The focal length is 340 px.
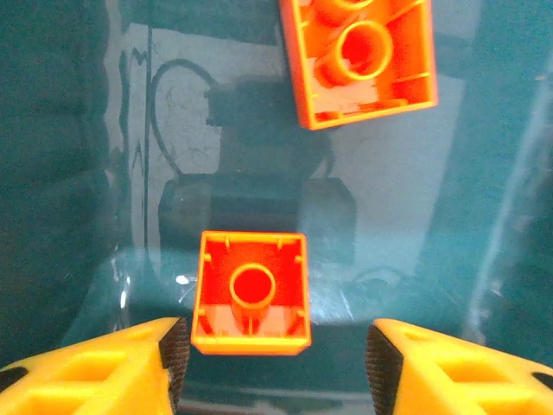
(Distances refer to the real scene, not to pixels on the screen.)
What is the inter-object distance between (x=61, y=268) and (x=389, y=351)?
3.30 inches

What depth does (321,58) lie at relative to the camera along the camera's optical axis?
9.3 centimetres

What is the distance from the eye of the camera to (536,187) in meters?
0.112

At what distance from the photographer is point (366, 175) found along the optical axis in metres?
0.111

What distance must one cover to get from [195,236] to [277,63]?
0.060 metres

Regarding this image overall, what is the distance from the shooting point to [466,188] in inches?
4.48

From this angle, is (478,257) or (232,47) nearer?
(232,47)

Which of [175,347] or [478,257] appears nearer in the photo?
[175,347]

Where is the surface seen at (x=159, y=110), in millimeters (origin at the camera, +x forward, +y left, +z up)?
(102, 34, 29)

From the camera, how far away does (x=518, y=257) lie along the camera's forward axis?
11.8 cm

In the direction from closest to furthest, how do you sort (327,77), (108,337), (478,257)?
(108,337) → (327,77) → (478,257)

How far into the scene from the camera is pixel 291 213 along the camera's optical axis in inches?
4.45

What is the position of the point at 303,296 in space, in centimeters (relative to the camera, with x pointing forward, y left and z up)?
(9.7, -0.9, -2.5)

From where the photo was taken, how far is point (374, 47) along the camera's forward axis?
0.086 metres

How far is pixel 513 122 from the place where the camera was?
0.355 feet

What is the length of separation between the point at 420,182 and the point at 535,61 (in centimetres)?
4.9

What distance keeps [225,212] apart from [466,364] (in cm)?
7.6

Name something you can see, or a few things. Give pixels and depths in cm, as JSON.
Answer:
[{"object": "orange brick", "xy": [251, 294], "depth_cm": 10.5}, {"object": "tub floor", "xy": [104, 173], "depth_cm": 9.8}]
